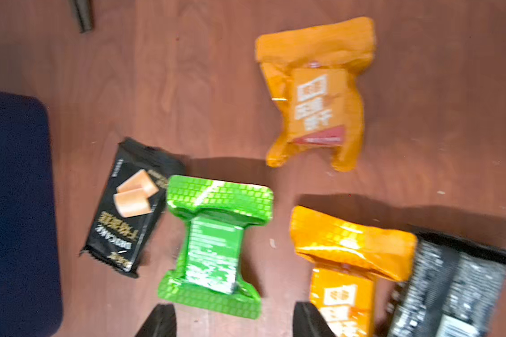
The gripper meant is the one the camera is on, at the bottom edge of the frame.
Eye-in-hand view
remaining fingertip advance to the green packet at (219, 207) (inches)?
=> 3.7 inches
Tell me the gap between the fingertips and the black cookie packet at (130, 211). I need it in inches.
=> 5.3 inches
How far should the end effector advance along its axis to be level with the storage box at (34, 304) (inches)?
=> 3.3 inches
